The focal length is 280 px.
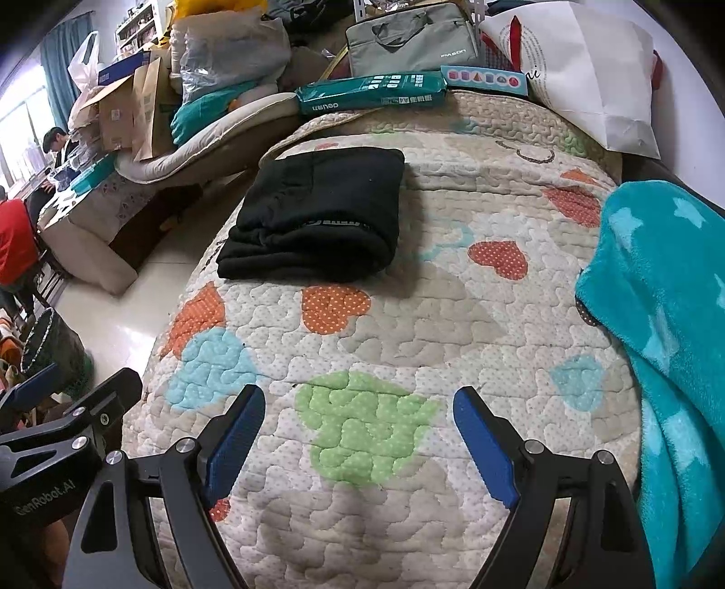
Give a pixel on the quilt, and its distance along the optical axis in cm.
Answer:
[408,317], 22.7 cm

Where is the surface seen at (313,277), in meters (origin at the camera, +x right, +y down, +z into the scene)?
(-0.043, -0.032, 0.259)

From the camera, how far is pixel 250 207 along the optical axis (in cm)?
26.7

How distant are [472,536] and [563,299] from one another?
217 mm

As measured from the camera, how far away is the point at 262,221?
0.821 feet

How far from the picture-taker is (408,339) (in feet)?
0.700

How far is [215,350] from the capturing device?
0.224m

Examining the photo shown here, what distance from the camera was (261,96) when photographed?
0.574 meters

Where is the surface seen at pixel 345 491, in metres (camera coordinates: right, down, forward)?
(-0.009, 0.111, 0.146)

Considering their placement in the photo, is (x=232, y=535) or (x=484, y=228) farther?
(x=484, y=228)

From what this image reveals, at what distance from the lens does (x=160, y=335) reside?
0.898 ft

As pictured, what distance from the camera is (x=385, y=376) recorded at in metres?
0.195

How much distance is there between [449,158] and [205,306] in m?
0.404

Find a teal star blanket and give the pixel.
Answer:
[656,317]

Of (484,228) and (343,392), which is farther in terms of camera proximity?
(484,228)

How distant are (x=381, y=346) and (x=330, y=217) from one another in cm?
11.1

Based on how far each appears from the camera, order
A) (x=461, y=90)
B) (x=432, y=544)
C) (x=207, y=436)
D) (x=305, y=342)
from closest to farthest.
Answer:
1. (x=207, y=436)
2. (x=432, y=544)
3. (x=305, y=342)
4. (x=461, y=90)

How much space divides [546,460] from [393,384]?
0.427 feet

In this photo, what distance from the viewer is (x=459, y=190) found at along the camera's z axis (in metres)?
0.326

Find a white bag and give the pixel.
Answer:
[589, 73]

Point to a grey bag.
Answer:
(412, 41)
